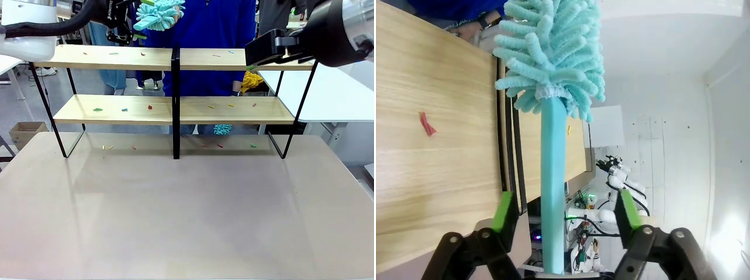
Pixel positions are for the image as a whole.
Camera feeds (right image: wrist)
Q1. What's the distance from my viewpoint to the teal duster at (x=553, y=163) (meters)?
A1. 0.122

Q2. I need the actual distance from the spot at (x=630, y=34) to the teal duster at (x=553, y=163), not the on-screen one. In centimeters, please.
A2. 197.6

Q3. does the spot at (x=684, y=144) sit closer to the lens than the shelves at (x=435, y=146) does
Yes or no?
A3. No.

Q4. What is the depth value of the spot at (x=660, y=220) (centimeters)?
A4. 301.0

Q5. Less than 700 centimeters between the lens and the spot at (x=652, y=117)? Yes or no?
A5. Yes.

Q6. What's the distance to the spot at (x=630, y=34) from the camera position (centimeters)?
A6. 170.4

